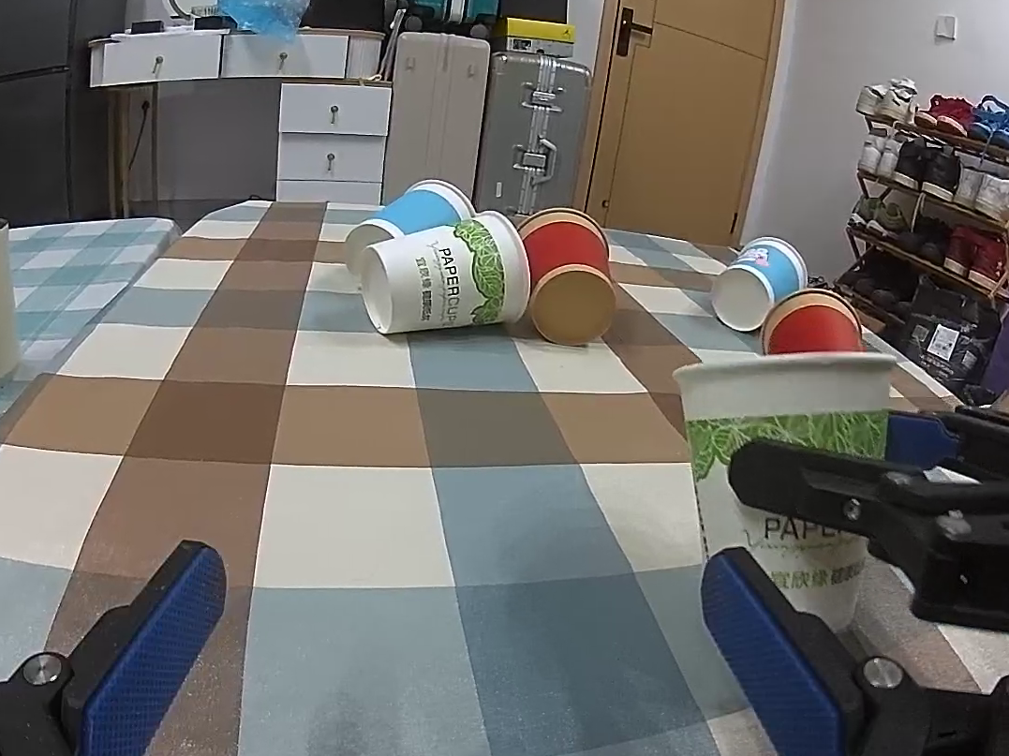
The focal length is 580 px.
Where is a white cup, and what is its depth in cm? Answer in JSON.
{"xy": [458, 275], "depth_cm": 36.7}
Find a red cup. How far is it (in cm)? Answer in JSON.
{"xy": [812, 322], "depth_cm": 34.3}
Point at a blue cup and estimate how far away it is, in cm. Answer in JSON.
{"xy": [765, 272], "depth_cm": 46.4}
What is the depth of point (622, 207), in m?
2.834
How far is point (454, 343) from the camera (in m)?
0.388
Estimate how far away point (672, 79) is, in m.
2.515
